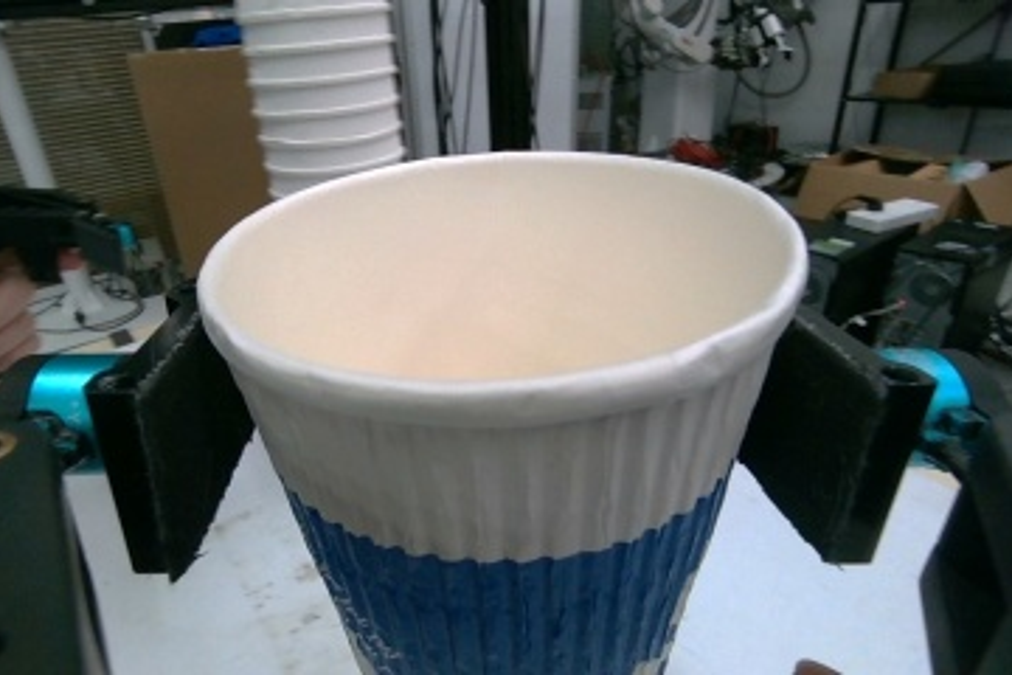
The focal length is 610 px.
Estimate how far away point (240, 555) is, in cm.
35.6
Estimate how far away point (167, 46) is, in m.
1.873
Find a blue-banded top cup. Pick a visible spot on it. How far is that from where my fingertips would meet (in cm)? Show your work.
Where the fingertips would meet: pixel (479, 372), depth ≈ 11.2 cm
Blue-banded top cup: pixel (493, 319), depth ≈ 11.4 cm
Ahead = object depth - fingertip depth = 11.4 - 11.2 = 0.2 cm
Right of the fingertips ≈ 0.3 cm
Down from the fingertips ≈ -1.0 cm
Straight-line distance = sqrt(ahead^2 + right^2 + down^2) = sqrt(0.2^2 + 0.3^2 + (-1.0)^2) = 1.1 cm
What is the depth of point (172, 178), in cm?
182.3
